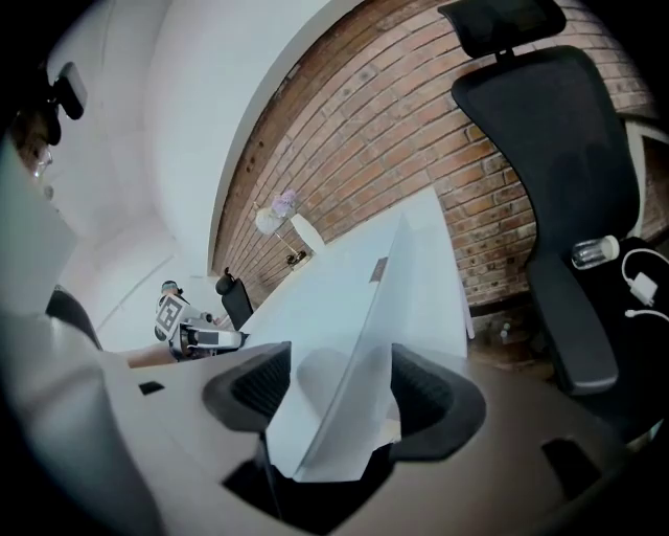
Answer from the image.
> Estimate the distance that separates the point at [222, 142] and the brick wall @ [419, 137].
about 87.5 cm
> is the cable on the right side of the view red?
no, the cable there is white.
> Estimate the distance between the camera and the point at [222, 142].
about 55.1 cm
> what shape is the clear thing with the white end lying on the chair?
roughly a cylinder
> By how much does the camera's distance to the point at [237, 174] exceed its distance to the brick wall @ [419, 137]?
about 42.7 cm
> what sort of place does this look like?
an office-like room
